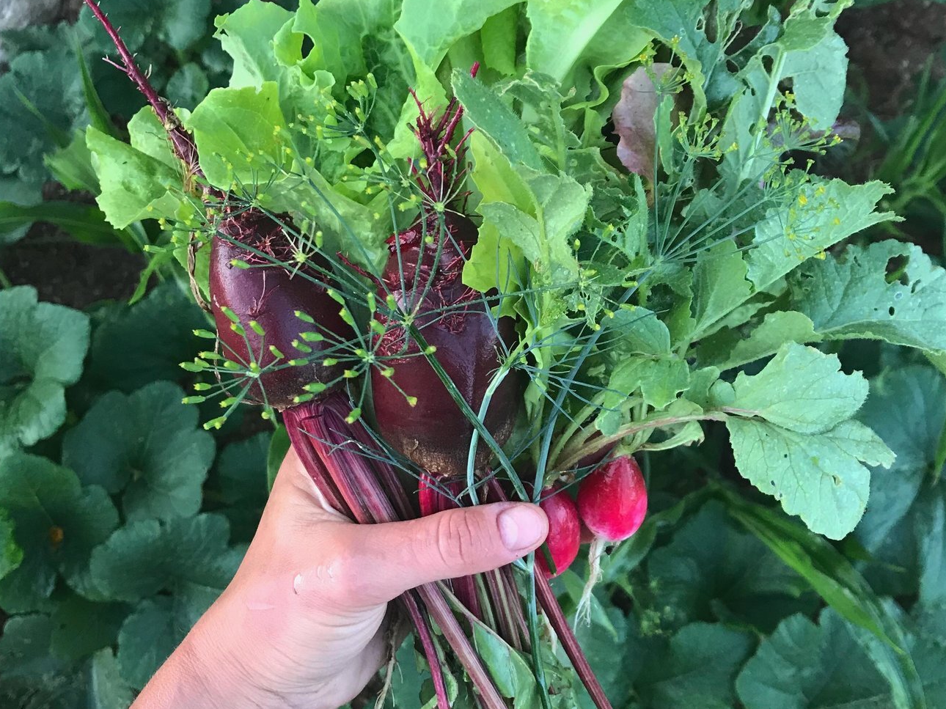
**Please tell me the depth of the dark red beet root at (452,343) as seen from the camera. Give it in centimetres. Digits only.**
41

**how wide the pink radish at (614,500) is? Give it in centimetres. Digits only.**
3

